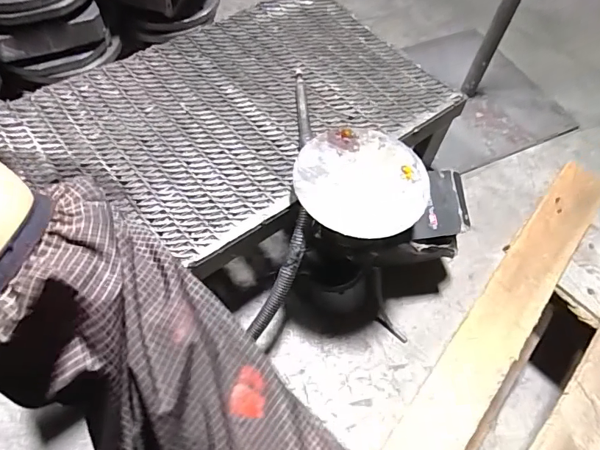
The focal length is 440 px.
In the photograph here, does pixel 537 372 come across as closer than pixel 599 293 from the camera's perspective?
No

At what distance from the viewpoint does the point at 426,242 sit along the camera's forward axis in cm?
61.4

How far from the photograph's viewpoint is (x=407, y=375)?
658 millimetres

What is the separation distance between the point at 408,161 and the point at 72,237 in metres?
0.446

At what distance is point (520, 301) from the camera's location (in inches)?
20.36

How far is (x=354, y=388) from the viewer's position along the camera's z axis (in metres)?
0.642

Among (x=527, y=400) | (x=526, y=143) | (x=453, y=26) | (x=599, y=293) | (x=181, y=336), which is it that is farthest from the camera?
(x=453, y=26)

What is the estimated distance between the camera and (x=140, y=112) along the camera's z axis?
2.110 feet

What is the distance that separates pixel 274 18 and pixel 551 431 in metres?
0.706

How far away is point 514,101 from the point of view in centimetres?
95.4

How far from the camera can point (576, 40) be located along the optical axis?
1.062 meters

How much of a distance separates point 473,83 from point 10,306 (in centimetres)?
93.6

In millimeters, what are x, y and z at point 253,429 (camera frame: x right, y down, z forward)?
(-24, 106, 229)

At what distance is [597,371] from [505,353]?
109 mm

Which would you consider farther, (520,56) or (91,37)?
(520,56)

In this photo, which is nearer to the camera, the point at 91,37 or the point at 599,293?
the point at 599,293

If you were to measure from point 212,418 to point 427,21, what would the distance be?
114.7 centimetres

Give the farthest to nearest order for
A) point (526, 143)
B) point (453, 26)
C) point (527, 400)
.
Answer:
1. point (453, 26)
2. point (526, 143)
3. point (527, 400)

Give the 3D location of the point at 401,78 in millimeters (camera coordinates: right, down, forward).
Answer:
(160, -233, 701)

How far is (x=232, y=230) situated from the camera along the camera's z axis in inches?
21.36

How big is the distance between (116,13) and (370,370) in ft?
2.601

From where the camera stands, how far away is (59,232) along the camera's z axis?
0.188 metres

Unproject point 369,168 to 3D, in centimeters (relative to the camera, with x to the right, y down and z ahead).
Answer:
(8.8, -7.2, 55.7)
